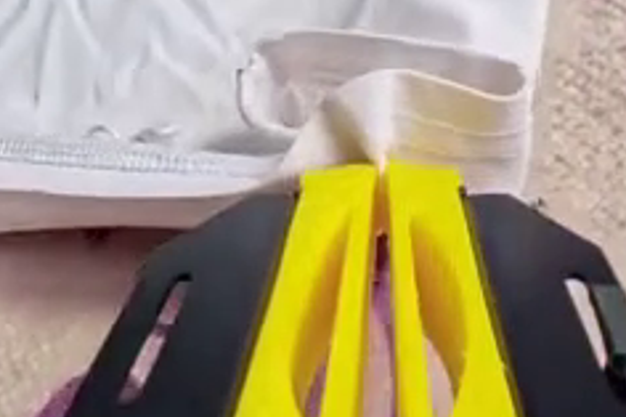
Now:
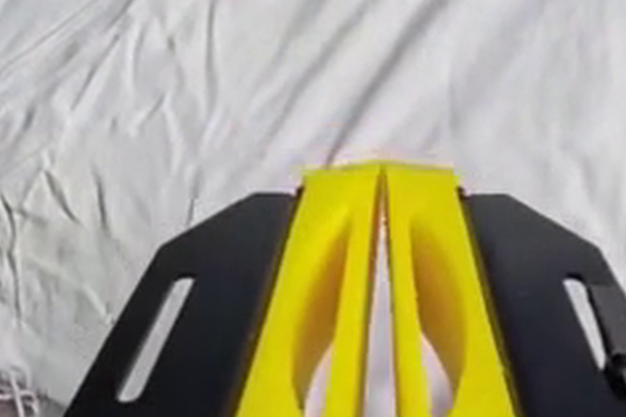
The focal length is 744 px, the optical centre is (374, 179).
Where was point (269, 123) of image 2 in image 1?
out of view
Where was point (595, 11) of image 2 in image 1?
hidden
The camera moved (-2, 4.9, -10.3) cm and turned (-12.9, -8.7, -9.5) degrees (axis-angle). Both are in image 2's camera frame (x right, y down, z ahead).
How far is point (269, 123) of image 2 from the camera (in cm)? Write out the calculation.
Same point in image 1: out of view, so can't triangulate
Depth by eye ≈ 30.1 cm
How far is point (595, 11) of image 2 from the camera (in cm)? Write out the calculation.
Same point in image 1: hidden, so can't triangulate
Depth by eye ≈ 27.4 cm
